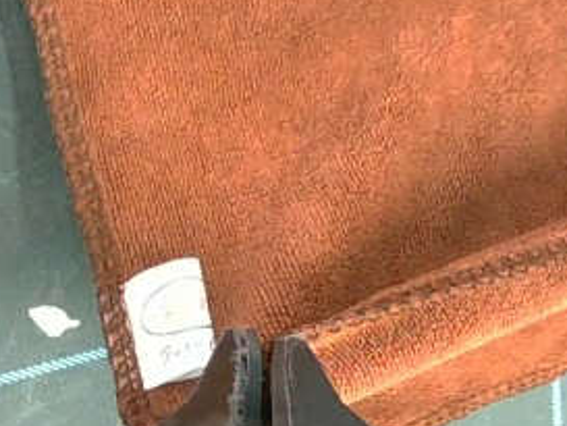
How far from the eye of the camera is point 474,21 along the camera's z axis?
22.0 cm

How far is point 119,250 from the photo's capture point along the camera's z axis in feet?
0.653

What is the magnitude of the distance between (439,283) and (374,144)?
1.75 inches

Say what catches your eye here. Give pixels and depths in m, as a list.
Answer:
- small white label [171, 316]: 0.201 m

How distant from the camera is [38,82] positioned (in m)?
0.193

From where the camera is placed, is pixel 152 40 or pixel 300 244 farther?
pixel 300 244

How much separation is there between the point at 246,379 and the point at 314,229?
0.095 m

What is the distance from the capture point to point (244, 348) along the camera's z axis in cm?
13.6

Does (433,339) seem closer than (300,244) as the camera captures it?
Yes

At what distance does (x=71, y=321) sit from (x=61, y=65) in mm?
64

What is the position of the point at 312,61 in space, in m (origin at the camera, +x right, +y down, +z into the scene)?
(0.007, -0.038, 0.206)

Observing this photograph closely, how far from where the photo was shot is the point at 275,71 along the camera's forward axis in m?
0.203

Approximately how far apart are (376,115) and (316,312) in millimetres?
54

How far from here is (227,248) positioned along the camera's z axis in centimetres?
20.6

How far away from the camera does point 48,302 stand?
0.203 m

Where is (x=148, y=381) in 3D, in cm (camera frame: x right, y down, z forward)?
(-3.3, 4.2, 20.1)

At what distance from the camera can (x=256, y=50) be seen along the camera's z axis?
20.1 centimetres
